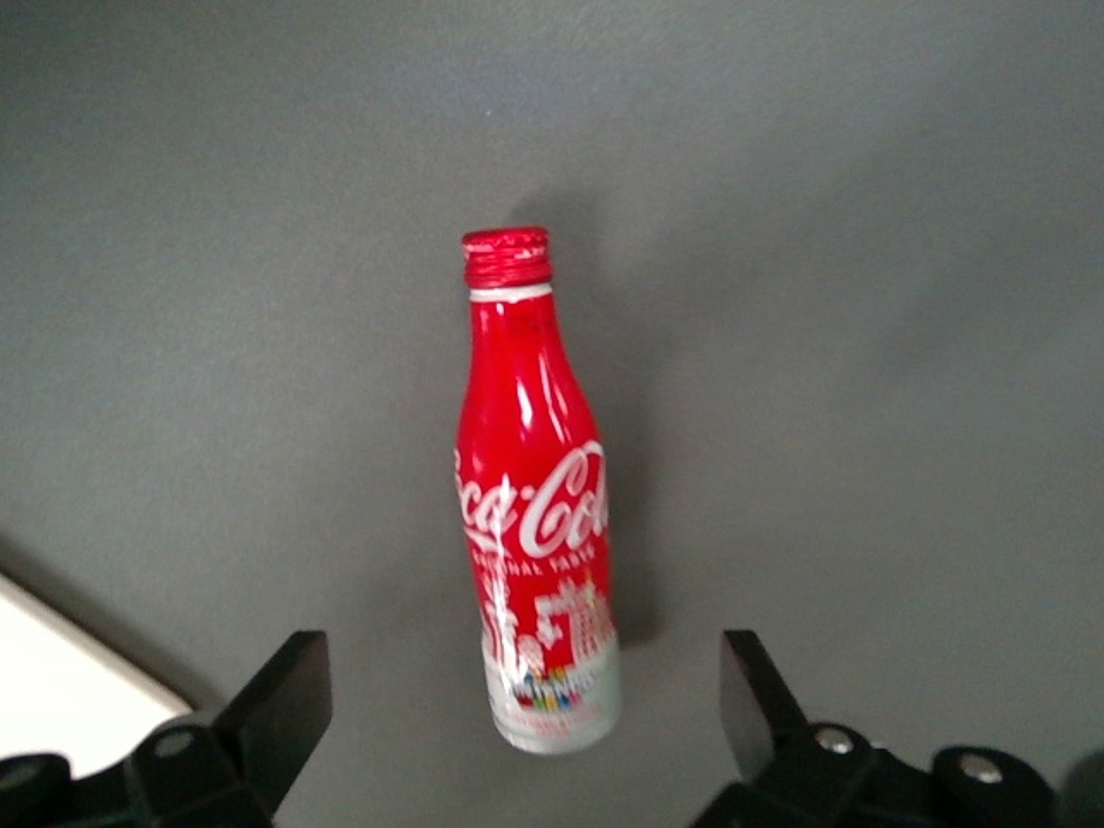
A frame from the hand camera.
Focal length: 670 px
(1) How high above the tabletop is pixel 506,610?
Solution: 0.056 m
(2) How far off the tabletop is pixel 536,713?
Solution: 0.056 m
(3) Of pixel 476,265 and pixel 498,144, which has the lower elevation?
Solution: pixel 498,144
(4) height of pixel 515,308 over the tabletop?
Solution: 0.045 m
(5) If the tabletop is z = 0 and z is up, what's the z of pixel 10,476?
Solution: 0.000 m
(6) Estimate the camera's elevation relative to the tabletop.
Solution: 0.244 m
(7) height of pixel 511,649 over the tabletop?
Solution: 0.055 m
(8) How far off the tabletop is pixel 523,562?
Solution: 0.060 m
